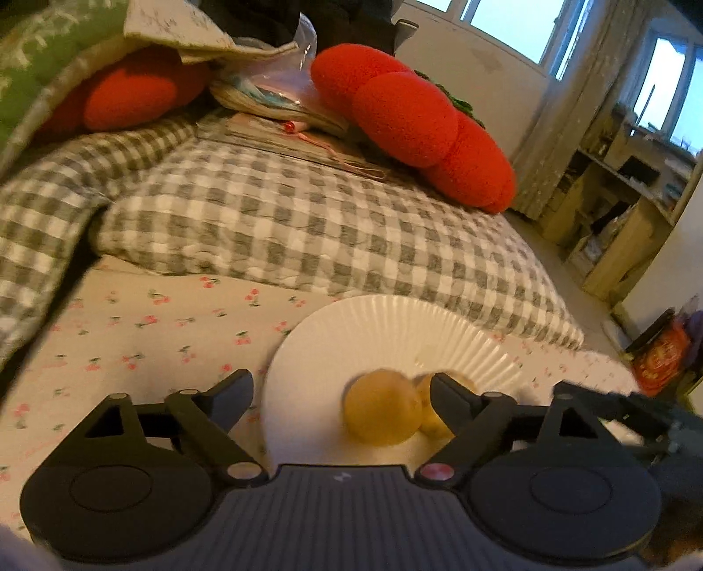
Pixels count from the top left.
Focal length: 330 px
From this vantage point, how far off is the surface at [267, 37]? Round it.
I'd estimate 68 cm.
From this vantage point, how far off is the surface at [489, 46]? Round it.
I'd estimate 144 cm.
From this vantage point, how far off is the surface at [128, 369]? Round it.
I'd estimate 19 cm.
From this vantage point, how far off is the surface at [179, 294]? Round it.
I'd estimate 25 cm.
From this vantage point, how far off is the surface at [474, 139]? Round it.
I'd estimate 36 cm.
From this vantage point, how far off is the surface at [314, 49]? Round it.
I'd estimate 43 cm.
